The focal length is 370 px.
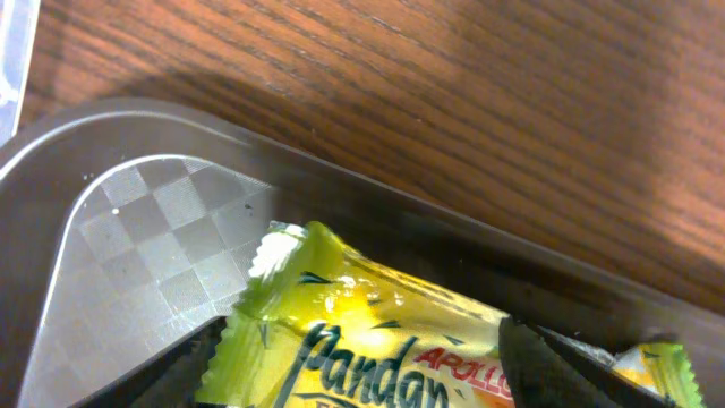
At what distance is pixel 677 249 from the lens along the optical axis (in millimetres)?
118

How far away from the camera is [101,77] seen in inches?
4.03

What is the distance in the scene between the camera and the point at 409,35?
10.4 centimetres

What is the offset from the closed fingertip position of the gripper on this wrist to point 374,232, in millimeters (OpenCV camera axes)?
(4, -25, 16)

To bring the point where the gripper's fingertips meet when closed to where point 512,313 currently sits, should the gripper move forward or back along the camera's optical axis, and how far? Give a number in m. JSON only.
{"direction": "forward", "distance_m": 0.022}

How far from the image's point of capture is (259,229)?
4.33 inches

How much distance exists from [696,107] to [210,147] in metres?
0.145

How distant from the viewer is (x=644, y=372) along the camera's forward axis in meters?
0.105

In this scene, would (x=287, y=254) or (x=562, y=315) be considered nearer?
(x=287, y=254)

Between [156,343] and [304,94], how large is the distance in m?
0.091

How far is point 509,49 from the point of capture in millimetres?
105

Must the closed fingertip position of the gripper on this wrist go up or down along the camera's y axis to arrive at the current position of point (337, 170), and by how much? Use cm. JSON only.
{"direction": "up", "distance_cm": 4.4}

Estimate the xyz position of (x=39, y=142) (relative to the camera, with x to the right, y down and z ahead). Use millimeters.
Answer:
(-83, -16, 92)

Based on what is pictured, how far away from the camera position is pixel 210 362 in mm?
77

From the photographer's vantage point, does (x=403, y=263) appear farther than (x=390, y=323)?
Yes

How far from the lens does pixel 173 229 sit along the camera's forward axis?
0.358 feet

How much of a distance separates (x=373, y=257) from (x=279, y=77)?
59mm

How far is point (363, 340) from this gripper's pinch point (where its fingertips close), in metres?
0.009

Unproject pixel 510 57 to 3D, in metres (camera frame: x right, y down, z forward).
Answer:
(0.042, -0.043, 0.106)

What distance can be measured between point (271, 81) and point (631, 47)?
4.15 inches

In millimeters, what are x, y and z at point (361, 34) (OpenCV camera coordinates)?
(-1, -48, 103)

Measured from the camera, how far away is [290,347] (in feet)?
0.276

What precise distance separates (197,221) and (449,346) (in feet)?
0.258

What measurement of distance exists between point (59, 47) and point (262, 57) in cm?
5.5

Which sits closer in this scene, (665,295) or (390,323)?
(390,323)
